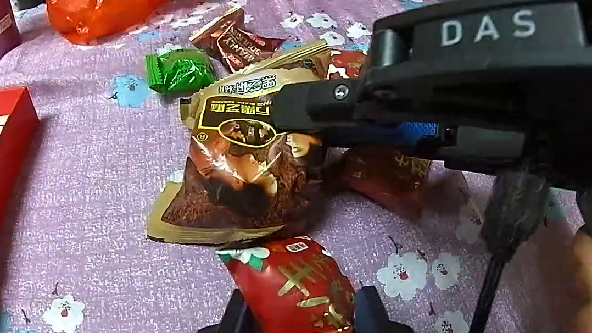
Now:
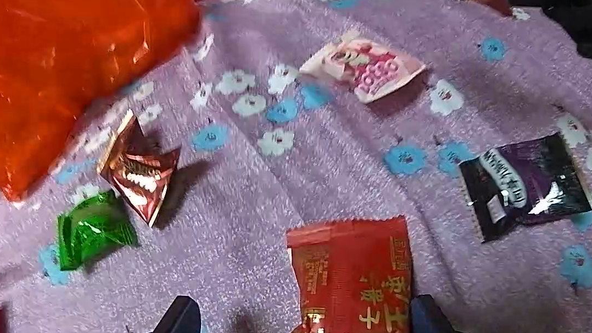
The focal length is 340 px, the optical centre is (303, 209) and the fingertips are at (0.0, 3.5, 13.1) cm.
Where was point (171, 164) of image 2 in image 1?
[272, 48]
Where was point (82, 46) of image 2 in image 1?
out of view
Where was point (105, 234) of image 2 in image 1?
[204, 74]
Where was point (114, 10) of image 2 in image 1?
out of view
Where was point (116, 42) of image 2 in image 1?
out of view
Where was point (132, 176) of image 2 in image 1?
[234, 46]
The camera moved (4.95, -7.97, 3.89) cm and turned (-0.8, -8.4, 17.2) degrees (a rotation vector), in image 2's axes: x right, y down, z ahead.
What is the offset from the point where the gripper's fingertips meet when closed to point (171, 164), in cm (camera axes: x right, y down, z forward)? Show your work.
Same point in image 1: (272, 48)
Lens distortion: too large to triangulate
Depth ≈ 17.0 cm
Right of the camera ≈ -7.0 cm
Down from the camera ≈ -2.4 cm
From the fingertips = (right, down, depth) - fingertips = (-7.0, -2.4, 17.0) - (0.0, 3.5, 13.1) = (-7.0, -5.9, 3.9) cm
Between the fingers? no
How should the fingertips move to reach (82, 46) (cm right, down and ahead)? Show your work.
Same point in image 1: out of view, so can't triangulate
Depth ≈ 20.5 cm
Right of the camera ≈ -17.6 cm
Down from the camera ≈ -13.0 cm
From the fingertips = (right, down, depth) - fingertips = (-17.6, -13.0, 20.5) - (0.0, 3.5, 13.1) = (-17.6, -16.5, 7.4) cm
Between the fingers? no
